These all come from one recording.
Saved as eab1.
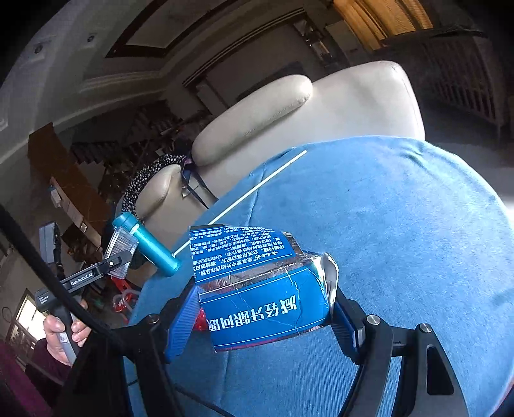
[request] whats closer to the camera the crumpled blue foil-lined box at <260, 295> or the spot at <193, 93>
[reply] The crumpled blue foil-lined box at <260, 295>
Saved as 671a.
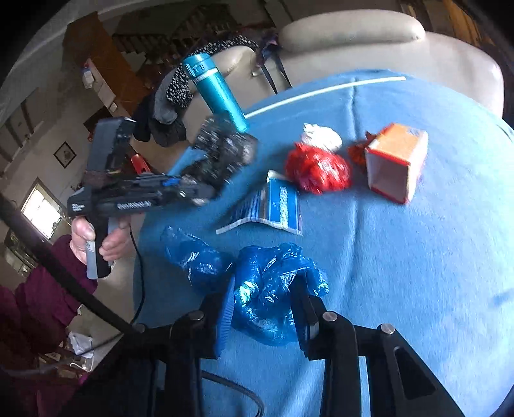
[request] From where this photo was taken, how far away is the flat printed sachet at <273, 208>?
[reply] 19 centimeters
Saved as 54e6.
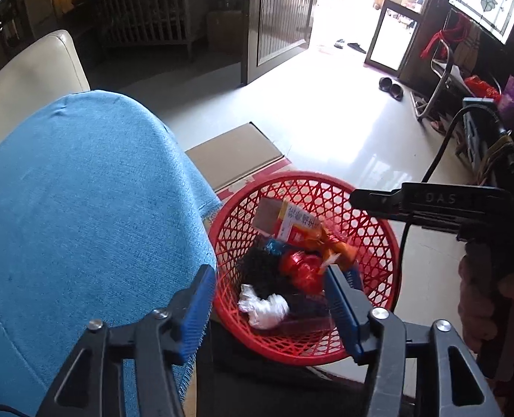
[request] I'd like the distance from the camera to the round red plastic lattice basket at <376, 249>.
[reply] 28 centimeters
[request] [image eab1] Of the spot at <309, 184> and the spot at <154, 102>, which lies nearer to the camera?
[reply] The spot at <309, 184>
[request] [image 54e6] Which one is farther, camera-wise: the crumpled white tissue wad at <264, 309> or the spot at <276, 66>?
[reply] The spot at <276, 66>
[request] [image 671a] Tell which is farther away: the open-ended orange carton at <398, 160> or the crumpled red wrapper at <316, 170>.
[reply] The crumpled red wrapper
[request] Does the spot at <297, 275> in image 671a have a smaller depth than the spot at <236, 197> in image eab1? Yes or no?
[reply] Yes
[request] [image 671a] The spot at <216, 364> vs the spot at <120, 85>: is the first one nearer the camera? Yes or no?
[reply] Yes
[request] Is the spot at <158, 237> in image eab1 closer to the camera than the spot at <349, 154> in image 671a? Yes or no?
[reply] No
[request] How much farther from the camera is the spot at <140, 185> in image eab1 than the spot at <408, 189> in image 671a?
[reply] 75 centimeters
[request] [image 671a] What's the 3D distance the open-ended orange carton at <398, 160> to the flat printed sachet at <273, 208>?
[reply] 13 centimeters
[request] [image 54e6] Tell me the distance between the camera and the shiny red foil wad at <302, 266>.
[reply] 27 centimeters
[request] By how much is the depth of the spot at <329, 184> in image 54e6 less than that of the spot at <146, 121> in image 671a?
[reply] 74 centimeters
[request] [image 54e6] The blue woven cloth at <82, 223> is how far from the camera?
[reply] 21 centimeters
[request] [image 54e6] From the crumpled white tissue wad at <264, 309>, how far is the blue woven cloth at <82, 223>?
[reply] 24 centimeters
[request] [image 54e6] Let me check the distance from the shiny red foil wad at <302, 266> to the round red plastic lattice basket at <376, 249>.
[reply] 11 centimeters
